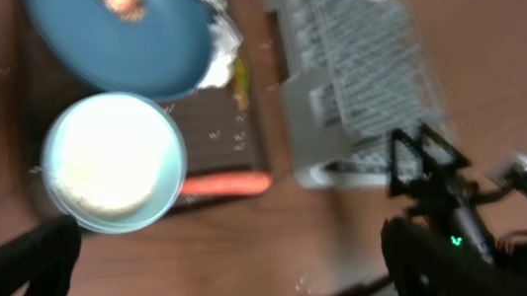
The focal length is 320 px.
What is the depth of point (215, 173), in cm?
39.4
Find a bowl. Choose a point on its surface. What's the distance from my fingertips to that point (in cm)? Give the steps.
Where the fingertips would meet: pixel (230, 232), depth ≈ 9.5 cm
Bowl: pixel (109, 112), depth ≈ 29.7 cm
Forward = object depth - fingertip depth = 29.7 - 9.5 = 20.2 cm
Right of the fingertips ≈ -11.4 cm
Down from the fingertips ≈ -4.0 cm
Total distance = √(forward² + right² + down²) = √(20.2² + (-11.4)² + (-4.0)²) = 23.5 cm
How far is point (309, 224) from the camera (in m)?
0.479
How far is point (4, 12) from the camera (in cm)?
30.1
